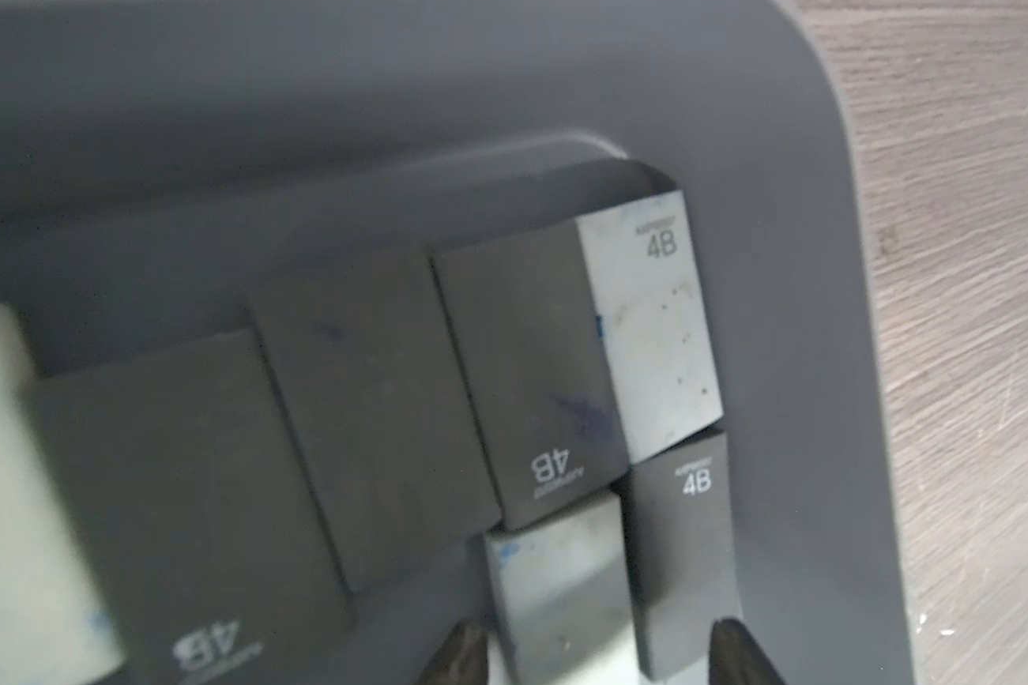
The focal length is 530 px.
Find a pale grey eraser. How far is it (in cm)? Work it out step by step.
Position in the image: (567, 638)
Edges: (502, 646), (634, 626)
Apparent size = sqrt((634 - 502)^2 + (646 - 626)^2) = 134 px
Real size ≈ 2.4 cm
Distance = focal length * real size / apparent size = 530 * 2.4 / 134 = 9.5 cm
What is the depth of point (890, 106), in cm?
14.4
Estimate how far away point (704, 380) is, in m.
0.098
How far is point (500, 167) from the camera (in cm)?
8.7
